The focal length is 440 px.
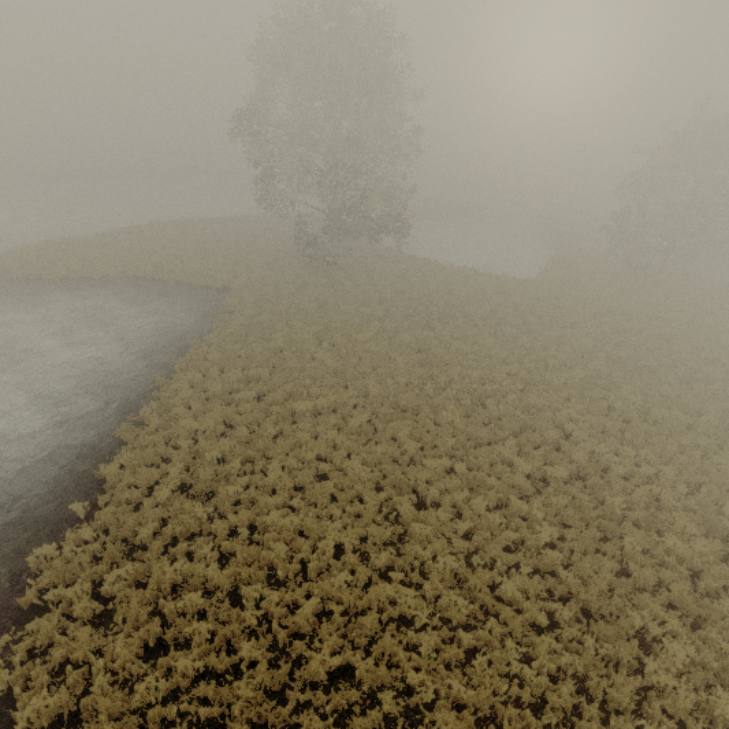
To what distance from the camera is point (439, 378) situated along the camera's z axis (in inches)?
787

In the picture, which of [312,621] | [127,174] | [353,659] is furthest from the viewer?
[127,174]

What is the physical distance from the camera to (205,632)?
9.03 meters

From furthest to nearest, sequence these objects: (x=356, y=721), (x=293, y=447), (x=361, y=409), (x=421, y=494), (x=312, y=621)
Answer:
(x=361, y=409), (x=293, y=447), (x=421, y=494), (x=312, y=621), (x=356, y=721)

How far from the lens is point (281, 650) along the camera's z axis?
30.5 ft

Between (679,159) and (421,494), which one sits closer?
(421,494)

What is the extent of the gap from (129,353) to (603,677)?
21657 mm

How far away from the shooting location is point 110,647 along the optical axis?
894cm

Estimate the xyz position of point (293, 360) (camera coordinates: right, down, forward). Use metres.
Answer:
(-3.28, -0.14, 20.29)

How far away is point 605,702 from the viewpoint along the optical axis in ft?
28.9

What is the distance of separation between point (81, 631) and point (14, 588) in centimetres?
259

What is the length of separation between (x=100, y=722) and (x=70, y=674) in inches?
53.9

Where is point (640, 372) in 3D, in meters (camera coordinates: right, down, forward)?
(14.38, 0.48, 22.70)

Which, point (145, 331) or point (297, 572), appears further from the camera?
point (145, 331)

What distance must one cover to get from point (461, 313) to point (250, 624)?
21890 mm

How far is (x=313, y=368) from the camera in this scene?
2067 centimetres

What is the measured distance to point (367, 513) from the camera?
1237 cm

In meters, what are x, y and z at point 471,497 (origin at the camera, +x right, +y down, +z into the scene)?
(3.40, 4.25, 13.72)

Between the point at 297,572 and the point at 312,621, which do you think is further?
the point at 297,572
